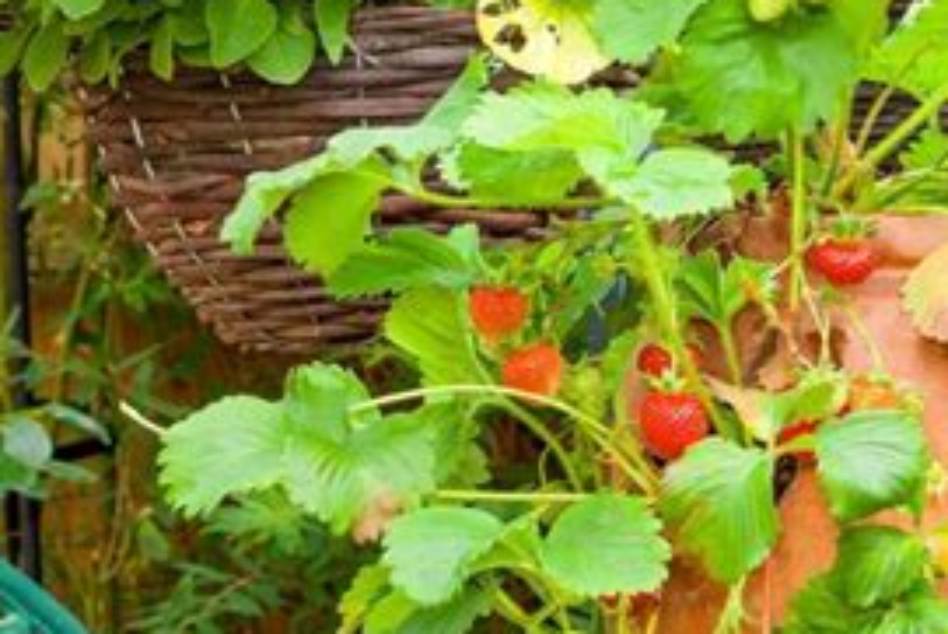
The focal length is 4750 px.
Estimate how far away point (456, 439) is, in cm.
211.8
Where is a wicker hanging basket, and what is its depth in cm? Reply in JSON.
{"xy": [260, 131], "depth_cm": 242.0}
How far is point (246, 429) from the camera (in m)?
2.024
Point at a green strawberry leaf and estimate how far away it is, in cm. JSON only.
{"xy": [771, 64], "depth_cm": 200.7}
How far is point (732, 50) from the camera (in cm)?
200.8
